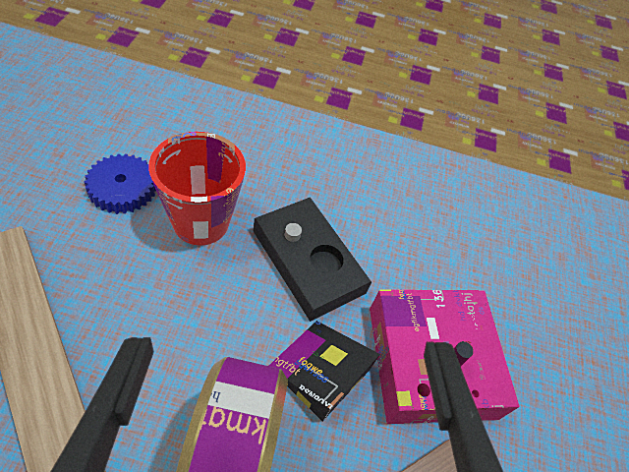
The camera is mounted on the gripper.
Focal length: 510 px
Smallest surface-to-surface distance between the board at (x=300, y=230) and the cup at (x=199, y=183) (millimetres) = 15 mm
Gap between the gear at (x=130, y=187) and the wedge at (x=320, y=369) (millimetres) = 142 mm
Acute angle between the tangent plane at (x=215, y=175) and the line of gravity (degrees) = 9°
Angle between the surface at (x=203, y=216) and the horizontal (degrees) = 81°
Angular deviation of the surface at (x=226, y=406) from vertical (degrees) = 76°
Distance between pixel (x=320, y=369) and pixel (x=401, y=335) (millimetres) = 51 mm
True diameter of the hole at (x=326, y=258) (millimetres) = 22 mm
